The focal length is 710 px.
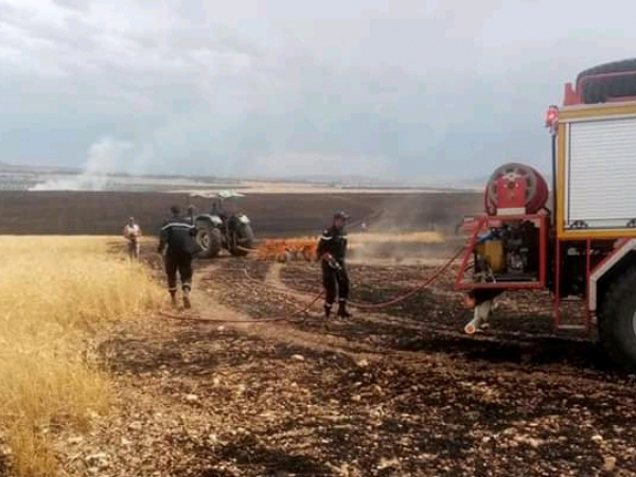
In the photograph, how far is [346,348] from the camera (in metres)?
9.07

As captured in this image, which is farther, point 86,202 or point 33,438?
point 86,202

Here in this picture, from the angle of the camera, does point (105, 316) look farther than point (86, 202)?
No

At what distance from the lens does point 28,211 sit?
192 ft

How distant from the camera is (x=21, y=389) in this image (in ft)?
20.0

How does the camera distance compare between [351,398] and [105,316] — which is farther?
[105,316]

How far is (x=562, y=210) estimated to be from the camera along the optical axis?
7590 millimetres

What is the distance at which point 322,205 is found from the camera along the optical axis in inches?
2835

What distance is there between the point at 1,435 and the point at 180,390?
188 centimetres

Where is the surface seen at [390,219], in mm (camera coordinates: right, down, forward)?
(5123, -1308, 50196)

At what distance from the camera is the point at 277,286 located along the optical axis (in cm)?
1607

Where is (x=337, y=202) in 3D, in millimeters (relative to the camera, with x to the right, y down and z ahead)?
(2072, -3756, 75205)

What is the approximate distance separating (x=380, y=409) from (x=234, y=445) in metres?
1.45

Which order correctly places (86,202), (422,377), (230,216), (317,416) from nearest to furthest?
(317,416)
(422,377)
(230,216)
(86,202)

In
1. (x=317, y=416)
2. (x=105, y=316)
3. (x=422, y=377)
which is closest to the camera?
(x=317, y=416)

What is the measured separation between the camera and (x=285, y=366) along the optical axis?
808 centimetres

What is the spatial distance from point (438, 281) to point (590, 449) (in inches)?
443

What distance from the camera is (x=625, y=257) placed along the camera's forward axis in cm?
743

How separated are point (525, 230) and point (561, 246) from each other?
1.70 ft

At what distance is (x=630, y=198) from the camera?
7341 mm

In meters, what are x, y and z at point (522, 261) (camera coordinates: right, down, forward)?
(2.32, 0.26, 8.10)

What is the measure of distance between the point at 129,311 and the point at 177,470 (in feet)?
23.6

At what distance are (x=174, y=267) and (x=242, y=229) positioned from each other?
10853mm
